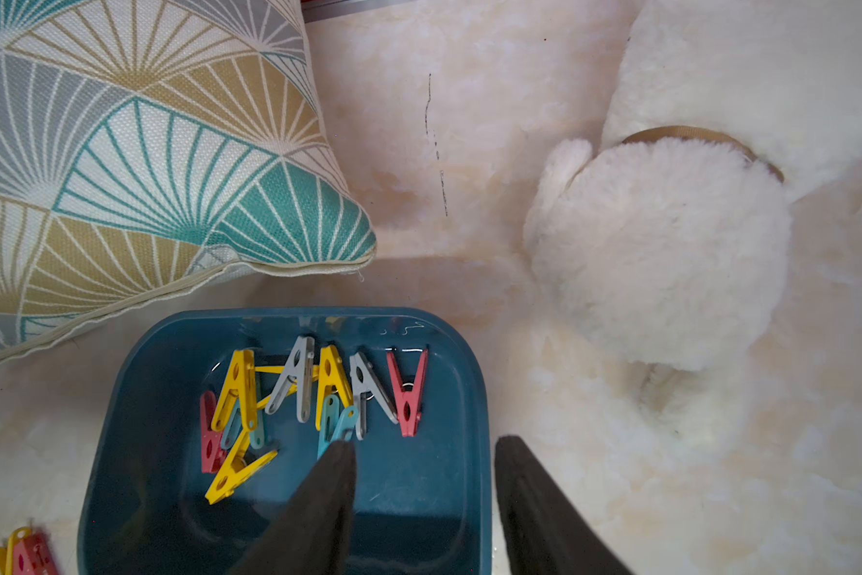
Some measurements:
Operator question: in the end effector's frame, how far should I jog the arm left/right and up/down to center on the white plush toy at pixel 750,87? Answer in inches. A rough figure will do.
The alignment correction needed for the white plush toy at pixel 750,87 in the gripper's own frame is 6 in right and 4 in up.

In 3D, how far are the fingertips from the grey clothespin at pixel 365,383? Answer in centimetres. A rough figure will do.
15 cm, roughly.

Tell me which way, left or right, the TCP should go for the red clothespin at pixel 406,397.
Easy: left.

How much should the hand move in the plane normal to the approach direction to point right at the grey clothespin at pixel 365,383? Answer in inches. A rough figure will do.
To line the gripper up with the grey clothespin at pixel 365,383 in its own frame, it should move 2 in left and 3 in down.

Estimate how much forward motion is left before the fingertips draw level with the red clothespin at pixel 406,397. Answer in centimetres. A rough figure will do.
Looks like 11 cm.

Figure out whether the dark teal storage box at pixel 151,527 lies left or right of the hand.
Left, as far as I can tell.

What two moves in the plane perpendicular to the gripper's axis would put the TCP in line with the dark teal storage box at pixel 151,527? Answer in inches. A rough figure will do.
The in-plane displacement from the gripper axis to the dark teal storage box at pixel 151,527 amounts to 7 in left and 6 in down.

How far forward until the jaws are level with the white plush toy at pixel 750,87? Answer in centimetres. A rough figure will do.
The white plush toy at pixel 750,87: 12 cm.

